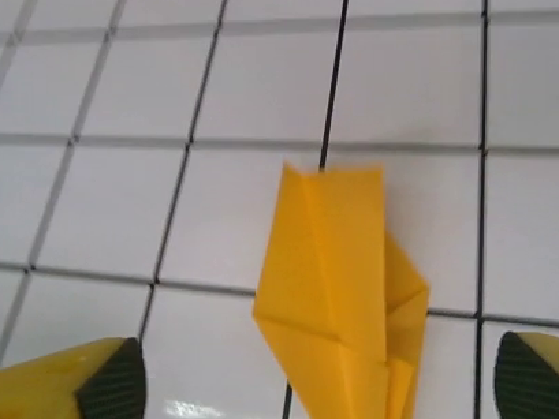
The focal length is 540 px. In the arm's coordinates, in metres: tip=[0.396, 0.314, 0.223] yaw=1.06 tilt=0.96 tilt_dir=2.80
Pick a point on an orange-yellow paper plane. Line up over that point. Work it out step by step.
Orange-yellow paper plane: pixel (341, 303)
Spot straight below the gripper: (419, 415)
Error right in the image ≈ -0.035 m
Error up in the image ≈ 0.055 m
Image right, in the arm's axes = (cos(yaw), sin(yaw)) = (cos(1.06), sin(1.06)) = (0.489, 0.872)
Image up, in the arm's axes = (-sin(yaw), cos(yaw)) = (-0.872, 0.489)
Move = error right · image right + error up · image up = -0.035 · (0.489, 0.872) + 0.055 · (-0.872, 0.489) = (-0.065, -0.004) m
Goal = tip + move = (0.396, 0.314) + (-0.065, -0.004) = (0.331, 0.310) m
Distance to move = √((-0.065)² + (-0.004)²) = 0.065 m
Lined up before the move (within 0.02 m)? 0.065 ≥ 0.02, so no
